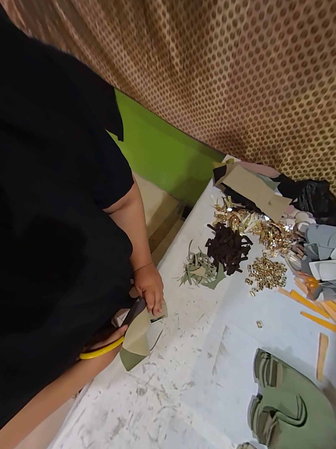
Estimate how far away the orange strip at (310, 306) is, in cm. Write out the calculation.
Edge pixels: (289, 292), (330, 318)
Real size ≈ 15.0 cm
Apparent size = √((330 - 289)² + (318 - 292)²) = 49 px
Focal length ≈ 160 px
Depth = focal length · real size / apparent size = 160 · 15.0 / 49 = 49.0 cm
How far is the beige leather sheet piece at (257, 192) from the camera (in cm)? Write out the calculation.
Edge pixels: (225, 167), (289, 206)
Real size ≈ 29.1 cm
Apparent size = √((289 - 225)² + (206 - 167)²) = 75 px
Depth = focal length · real size / apparent size = 160 · 29.1 / 75 = 62.1 cm
